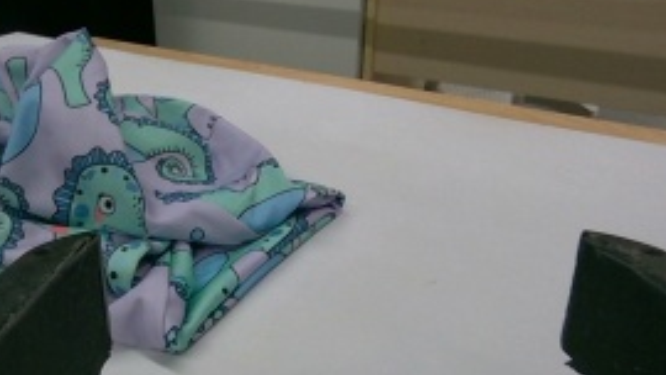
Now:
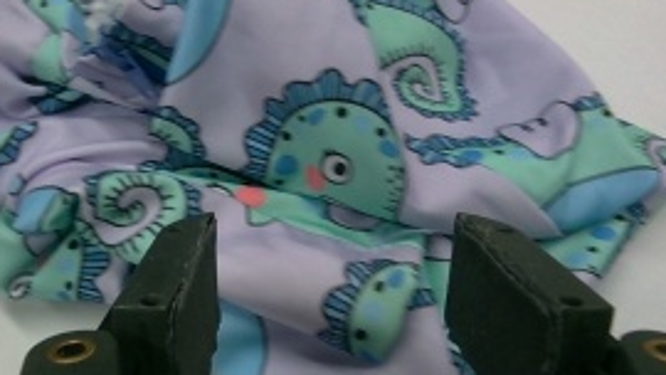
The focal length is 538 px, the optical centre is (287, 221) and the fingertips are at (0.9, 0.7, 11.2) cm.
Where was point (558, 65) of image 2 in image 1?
[256, 150]
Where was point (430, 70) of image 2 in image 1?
[184, 160]
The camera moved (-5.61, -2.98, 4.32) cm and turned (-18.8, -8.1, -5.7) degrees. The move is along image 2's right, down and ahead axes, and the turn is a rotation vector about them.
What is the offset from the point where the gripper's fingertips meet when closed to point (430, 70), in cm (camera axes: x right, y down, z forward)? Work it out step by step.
Match in image 1: (184, 160)
Lens distortion: small
With the camera's turn undone = (184, 160) rotated by (18.8, 8.1, 5.7) degrees = (272, -37)
Shift in x = 272 − 430 = -158 px
Pixels from centre = 272 − 287 = -15 px
Depth = (focal length × move right − pixels from centre × move ahead) ÷ shift = (538 × (-5.61) − (-15) × 4.32) ÷ (-158) = (-3018.18 − (-64.8)) ÷ (-158) = -2953.38 ÷ (-158) = 18.7 cm
Right of the camera = (x − centre x) × depth ÷ focal length = (430 − 287) × 18.7 ÷ 538 = 5.0 cm
Down from the camera = (y − centre y) × depth ÷ focal length = (70 − 221) × 18.7 ÷ 538 = -5.2 cm
From the fingertips = (right, down, depth) − fingertips = (5.0, -5.2, 18.7) − (0.9, 0.7, 11.2) = (4.1, -5.9, 7.5) cm
Between the fingers? no
